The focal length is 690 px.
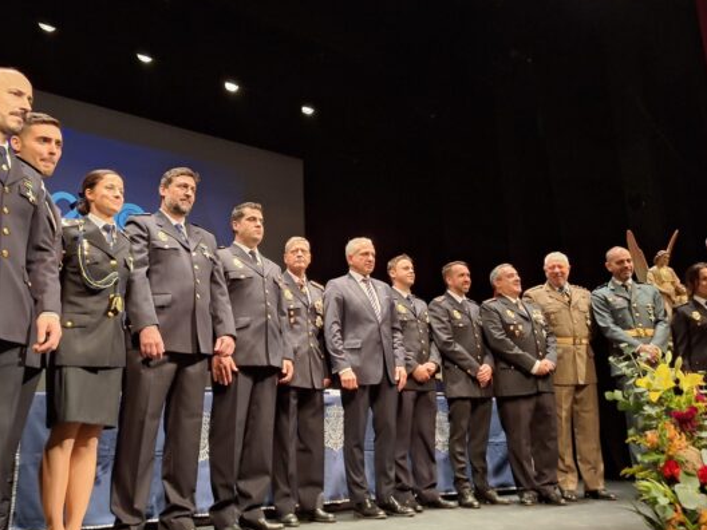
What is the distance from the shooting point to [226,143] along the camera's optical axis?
7267 mm

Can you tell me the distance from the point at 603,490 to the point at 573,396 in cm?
64

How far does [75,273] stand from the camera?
260 cm

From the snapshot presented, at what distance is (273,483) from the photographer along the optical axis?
372 cm

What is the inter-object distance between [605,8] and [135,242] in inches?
207

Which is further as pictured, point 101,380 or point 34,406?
point 34,406

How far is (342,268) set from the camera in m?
8.41

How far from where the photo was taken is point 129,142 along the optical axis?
6409 millimetres

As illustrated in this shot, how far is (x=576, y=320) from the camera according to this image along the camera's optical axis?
200 inches

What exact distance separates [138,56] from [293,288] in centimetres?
336

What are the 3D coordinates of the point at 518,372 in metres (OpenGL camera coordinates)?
(1.10, -0.72, -4.67)

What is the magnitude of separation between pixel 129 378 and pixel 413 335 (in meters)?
2.11

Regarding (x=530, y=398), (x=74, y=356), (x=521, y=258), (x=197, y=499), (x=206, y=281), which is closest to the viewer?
(x=74, y=356)

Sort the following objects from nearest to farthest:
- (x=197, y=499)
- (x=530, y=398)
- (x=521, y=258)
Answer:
(x=197, y=499)
(x=530, y=398)
(x=521, y=258)

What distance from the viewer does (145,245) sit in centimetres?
302

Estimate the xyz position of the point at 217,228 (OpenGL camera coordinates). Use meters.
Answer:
(-1.36, 0.37, -6.81)

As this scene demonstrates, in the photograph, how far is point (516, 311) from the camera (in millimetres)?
4841

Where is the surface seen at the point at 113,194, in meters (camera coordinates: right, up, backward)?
(-0.99, 0.29, -2.79)

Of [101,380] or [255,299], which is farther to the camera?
[255,299]

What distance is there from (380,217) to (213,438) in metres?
5.67

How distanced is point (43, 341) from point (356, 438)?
2.33 m

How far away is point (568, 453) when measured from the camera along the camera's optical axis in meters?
4.84

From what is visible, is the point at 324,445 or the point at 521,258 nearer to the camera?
the point at 324,445
